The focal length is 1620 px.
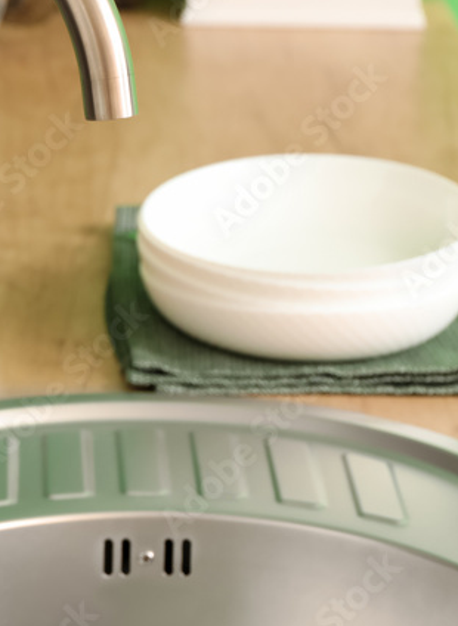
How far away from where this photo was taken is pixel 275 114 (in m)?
1.62

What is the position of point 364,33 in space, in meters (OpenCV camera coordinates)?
(0.16, -0.33, 1.92)

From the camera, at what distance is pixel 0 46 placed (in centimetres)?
185

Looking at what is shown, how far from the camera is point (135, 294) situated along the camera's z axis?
3.96ft

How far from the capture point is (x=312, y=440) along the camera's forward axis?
42.0 inches

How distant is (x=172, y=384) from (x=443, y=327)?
198 mm

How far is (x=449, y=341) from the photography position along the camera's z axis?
1.15m

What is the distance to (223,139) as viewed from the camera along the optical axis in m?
1.55

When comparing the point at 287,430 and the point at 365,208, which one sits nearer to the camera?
the point at 287,430

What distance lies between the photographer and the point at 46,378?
1.12m

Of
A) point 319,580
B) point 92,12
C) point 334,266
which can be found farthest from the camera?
point 334,266

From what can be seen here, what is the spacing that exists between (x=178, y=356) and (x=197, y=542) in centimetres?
17

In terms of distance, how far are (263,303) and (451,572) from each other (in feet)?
0.75

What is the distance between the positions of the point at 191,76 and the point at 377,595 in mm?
887

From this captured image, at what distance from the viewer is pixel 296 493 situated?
3.31ft

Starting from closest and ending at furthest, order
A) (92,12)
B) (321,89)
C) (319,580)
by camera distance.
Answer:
(92,12)
(319,580)
(321,89)

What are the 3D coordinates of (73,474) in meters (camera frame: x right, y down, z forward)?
(-0.10, 0.10, 1.02)

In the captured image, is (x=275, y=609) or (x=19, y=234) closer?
(x=275, y=609)

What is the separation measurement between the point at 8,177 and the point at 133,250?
0.22 metres

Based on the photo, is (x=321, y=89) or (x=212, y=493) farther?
(x=321, y=89)

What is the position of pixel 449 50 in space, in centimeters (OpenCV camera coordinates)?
(25, -30, 186)

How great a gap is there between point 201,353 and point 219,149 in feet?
1.43

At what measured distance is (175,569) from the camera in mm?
1002
